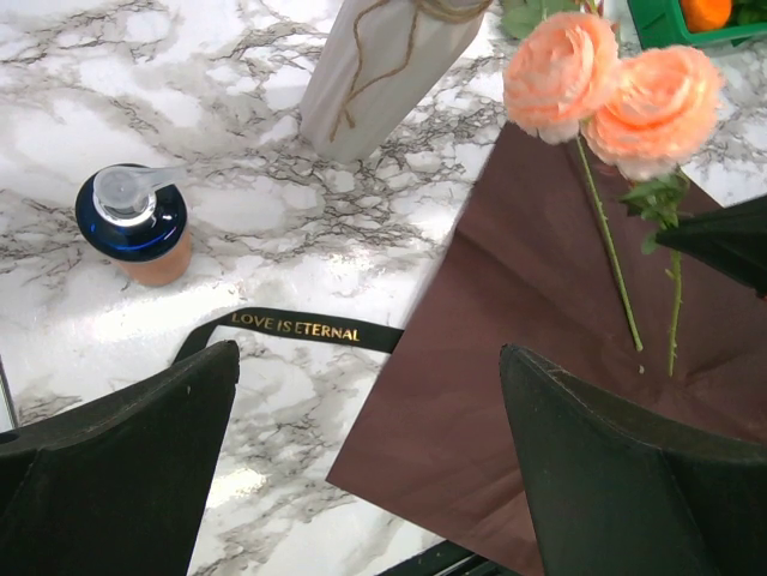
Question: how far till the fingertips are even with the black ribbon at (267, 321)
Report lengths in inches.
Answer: 6.3

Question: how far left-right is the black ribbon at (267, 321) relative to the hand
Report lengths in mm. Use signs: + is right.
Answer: -96

